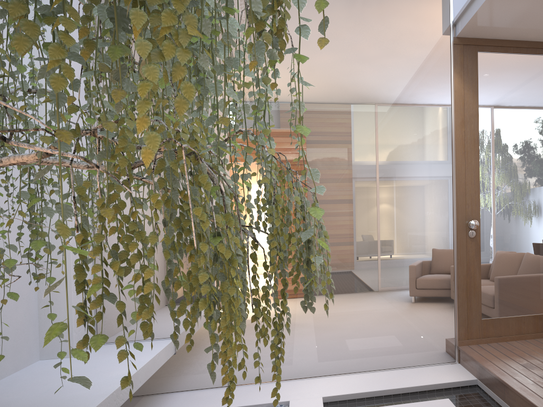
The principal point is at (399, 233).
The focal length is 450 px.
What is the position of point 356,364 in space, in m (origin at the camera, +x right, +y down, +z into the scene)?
(-0.29, 1.00, 3.41)

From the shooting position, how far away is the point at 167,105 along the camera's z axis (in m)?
1.71

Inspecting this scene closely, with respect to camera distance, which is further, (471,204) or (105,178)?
(471,204)

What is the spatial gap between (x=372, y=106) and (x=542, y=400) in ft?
7.72

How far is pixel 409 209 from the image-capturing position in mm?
3482

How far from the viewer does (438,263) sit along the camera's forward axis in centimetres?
354

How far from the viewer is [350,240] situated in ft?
11.1

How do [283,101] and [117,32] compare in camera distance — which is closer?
[117,32]

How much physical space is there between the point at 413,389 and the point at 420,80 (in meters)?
2.31

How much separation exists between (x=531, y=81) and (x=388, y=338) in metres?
2.37

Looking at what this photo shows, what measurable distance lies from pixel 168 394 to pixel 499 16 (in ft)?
11.6

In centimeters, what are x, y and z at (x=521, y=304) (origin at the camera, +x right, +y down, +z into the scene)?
(104, 59, 370)

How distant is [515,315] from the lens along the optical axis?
12.1 ft

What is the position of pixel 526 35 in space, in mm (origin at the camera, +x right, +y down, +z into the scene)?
(1005, -1578, 3554)

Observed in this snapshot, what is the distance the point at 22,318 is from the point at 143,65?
9.30 feet

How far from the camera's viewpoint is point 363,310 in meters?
3.42

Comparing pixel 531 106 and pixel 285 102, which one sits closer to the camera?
pixel 285 102

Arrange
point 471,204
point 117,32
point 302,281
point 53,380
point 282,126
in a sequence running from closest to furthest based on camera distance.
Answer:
point 117,32
point 302,281
point 53,380
point 282,126
point 471,204

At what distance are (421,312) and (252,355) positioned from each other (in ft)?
4.26

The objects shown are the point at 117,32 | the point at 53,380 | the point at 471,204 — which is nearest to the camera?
the point at 117,32

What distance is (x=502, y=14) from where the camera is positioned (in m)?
3.17

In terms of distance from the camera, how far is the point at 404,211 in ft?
11.4

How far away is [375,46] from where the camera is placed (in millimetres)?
3405
